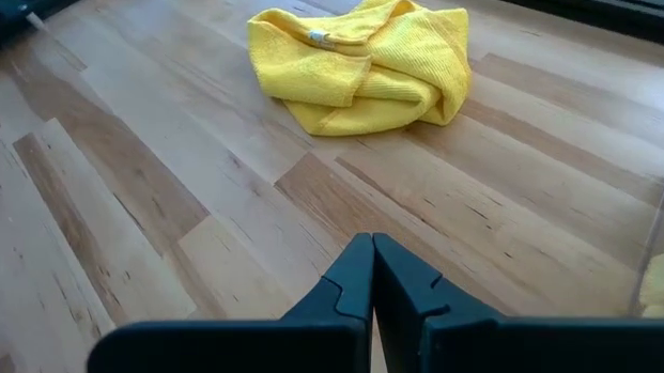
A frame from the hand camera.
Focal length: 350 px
1. What distance is there between the loose yellow towel located at <359, 61> and the surface at <525, 107>?
Roughly 12.7 cm
2. What distance separates the loose yellow towel located at <359, 61> from the camera?
Roughly 26.6 cm
3. In this picture, how far from the camera is the surface at <17, 45>?
Roughly 44.8 cm
